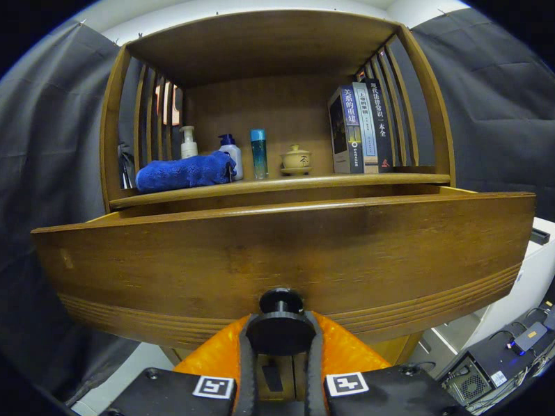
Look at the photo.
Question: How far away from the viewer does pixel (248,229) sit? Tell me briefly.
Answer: Close to 13.4 cm.

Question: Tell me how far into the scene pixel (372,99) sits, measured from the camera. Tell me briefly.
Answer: Close to 45.0 cm.

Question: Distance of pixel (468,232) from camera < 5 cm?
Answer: Nope

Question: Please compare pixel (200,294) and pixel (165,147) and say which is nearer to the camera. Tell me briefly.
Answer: pixel (200,294)

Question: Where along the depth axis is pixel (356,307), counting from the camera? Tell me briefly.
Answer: Approximately 14.4 cm.

